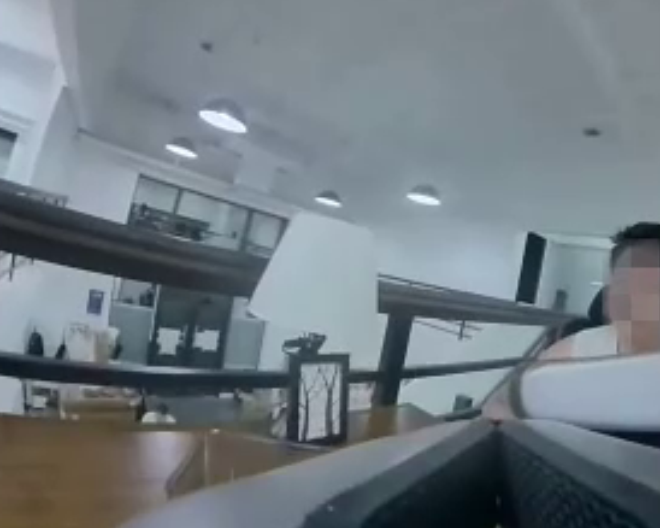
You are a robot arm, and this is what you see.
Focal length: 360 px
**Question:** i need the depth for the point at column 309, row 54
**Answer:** around 372 centimeters

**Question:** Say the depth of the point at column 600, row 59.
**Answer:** around 220 centimeters

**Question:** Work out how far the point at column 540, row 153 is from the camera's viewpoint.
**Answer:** around 390 centimeters

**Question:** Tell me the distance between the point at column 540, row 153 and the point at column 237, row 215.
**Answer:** around 520 centimeters

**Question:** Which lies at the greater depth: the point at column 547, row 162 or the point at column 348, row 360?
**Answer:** the point at column 547, row 162

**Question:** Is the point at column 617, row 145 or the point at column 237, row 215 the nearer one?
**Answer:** the point at column 617, row 145

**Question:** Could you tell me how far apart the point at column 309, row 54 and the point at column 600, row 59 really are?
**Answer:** around 292 centimeters

